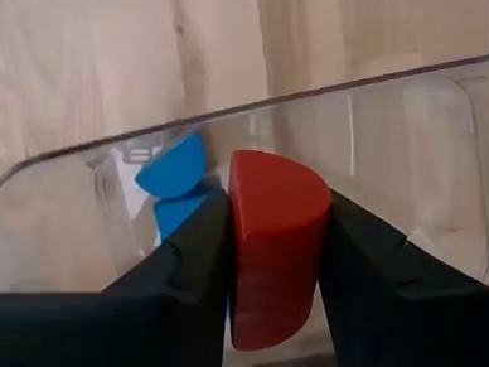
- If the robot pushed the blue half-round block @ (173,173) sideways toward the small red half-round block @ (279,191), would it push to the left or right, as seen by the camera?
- right
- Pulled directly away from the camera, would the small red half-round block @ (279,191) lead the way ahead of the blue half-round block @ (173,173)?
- no
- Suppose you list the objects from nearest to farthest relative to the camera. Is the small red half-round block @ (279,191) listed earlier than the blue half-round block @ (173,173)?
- yes
